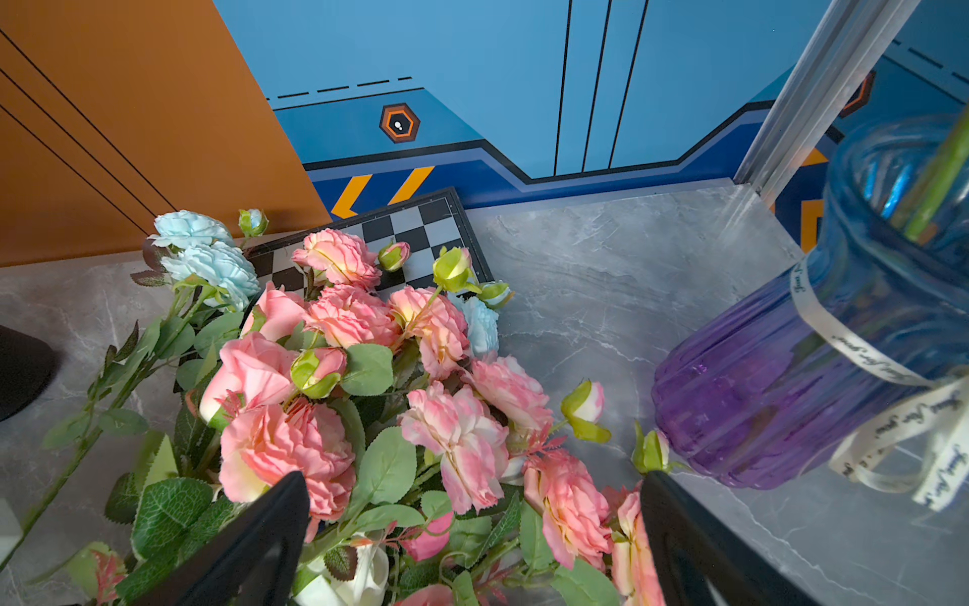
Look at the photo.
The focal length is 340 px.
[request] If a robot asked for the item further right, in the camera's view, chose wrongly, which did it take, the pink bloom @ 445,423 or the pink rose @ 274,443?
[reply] The pink rose
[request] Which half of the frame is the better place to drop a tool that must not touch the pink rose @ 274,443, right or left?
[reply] Right
